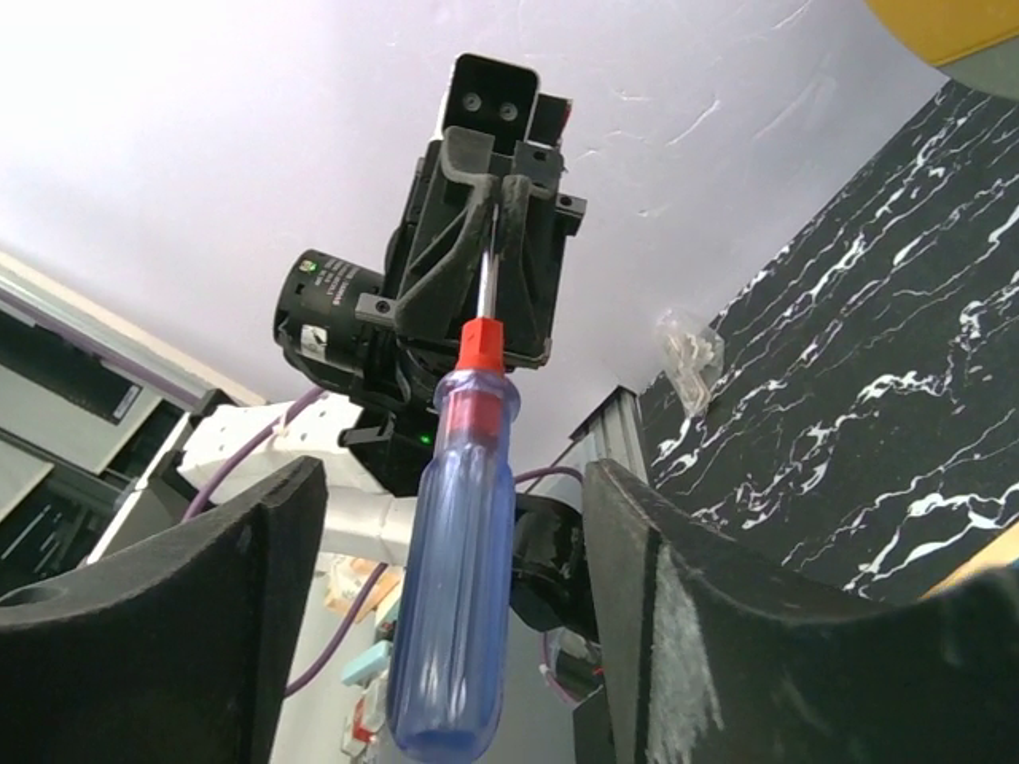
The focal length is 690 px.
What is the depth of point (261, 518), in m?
0.111
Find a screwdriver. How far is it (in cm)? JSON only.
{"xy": [457, 572], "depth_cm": 13.0}
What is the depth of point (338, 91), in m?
0.658
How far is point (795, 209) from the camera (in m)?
0.679
